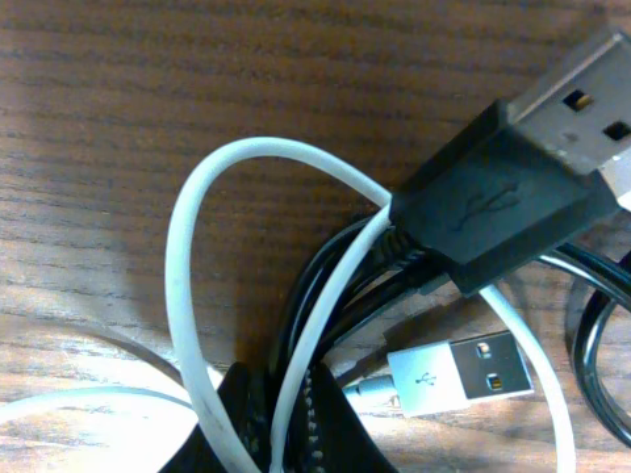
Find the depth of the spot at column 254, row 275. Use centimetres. Somewhere near 8.8cm.
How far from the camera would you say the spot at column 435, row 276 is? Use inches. It's 3.2in away.
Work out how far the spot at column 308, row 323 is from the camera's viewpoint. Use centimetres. 8.3cm or so.
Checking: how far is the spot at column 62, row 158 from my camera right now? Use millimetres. Somewhere near 76mm.
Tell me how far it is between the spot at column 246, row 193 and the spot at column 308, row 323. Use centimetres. Roughly 2.8cm in a straight line.
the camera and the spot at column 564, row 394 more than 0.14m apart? Nope.
